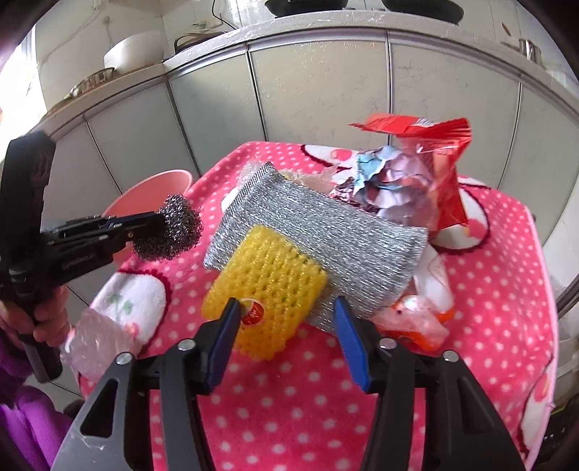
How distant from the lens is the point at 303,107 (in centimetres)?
56.9

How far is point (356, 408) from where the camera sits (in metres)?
0.108

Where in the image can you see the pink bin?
(152, 192)

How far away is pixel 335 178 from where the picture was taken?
0.916 ft

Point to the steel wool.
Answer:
(174, 228)

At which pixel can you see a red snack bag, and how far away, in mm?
(438, 163), 108 mm

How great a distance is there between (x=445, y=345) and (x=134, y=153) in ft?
2.952

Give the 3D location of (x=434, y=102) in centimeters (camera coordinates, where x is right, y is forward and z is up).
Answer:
(38.3, 39.9, 37.7)

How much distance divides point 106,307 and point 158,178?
320mm

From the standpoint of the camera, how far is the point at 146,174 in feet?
2.207

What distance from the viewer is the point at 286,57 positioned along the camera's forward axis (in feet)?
1.511

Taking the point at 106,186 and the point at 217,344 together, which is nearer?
the point at 217,344

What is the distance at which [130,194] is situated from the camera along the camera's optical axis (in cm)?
39.0

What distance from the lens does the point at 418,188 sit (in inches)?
4.78

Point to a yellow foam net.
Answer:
(268,286)

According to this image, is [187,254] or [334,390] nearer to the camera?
[334,390]

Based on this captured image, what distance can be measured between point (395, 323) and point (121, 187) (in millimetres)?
823

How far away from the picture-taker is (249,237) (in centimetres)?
12.7

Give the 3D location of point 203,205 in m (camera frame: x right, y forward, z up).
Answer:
(-0.114, 0.284, 0.055)

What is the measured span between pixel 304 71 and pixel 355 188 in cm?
56.5

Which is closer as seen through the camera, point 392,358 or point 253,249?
point 392,358
